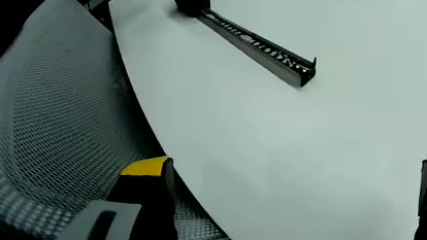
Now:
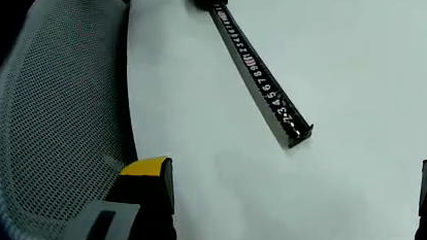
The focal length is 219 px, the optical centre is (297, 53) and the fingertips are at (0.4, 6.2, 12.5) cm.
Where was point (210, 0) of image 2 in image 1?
[196, 8]
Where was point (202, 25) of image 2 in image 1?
[193, 27]
